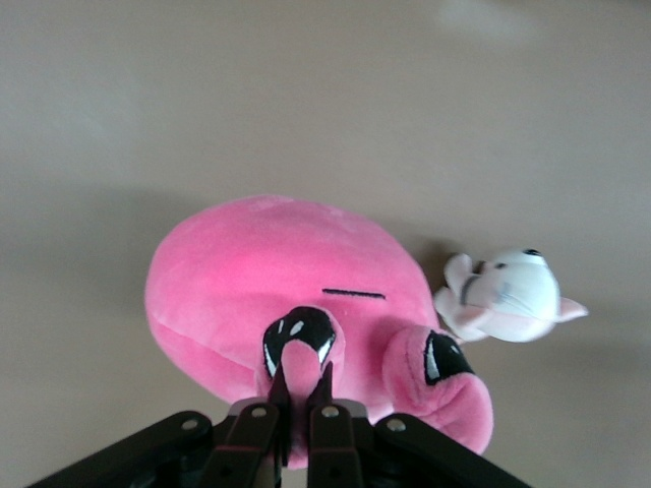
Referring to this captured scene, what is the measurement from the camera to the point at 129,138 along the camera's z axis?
1.556 feet

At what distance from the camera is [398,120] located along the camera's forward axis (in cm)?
53.0

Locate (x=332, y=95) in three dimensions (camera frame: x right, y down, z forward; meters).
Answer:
(0.004, -0.198, 0.508)

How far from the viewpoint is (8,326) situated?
0.491m

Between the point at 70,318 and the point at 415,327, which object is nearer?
the point at 415,327

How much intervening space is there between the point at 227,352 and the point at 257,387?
44 mm

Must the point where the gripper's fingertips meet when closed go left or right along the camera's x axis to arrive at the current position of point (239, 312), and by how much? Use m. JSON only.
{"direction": "left", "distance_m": 0.033}

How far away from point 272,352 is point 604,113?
26.02 inches

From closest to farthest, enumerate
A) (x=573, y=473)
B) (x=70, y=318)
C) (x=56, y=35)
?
(x=56, y=35)
(x=70, y=318)
(x=573, y=473)

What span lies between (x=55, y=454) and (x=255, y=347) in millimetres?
541

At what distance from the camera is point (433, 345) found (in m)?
0.167

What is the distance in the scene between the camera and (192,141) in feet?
1.602

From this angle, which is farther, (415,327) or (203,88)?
(203,88)

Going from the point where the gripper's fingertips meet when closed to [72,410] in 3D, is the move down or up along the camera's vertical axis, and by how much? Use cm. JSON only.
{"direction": "down", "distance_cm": 15.6}

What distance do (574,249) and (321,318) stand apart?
1.993 feet

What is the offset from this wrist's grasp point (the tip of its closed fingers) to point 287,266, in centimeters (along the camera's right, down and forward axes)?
(-1.0, -5.3, 3.3)

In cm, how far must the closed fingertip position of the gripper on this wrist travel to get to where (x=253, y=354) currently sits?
3.4

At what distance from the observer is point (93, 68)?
453 millimetres

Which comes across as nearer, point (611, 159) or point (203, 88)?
point (203, 88)

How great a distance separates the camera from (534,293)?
1.437 feet

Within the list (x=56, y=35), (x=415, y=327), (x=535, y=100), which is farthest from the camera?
(x=535, y=100)

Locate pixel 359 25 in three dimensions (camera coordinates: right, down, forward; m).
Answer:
(0.039, -0.283, 0.497)

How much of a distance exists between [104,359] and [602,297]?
2.525 ft

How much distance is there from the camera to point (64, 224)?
1.574 ft

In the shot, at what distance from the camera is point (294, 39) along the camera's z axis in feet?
1.595

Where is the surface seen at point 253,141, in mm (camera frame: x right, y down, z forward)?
(-95, -136, 502)

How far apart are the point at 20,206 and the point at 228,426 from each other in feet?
1.631
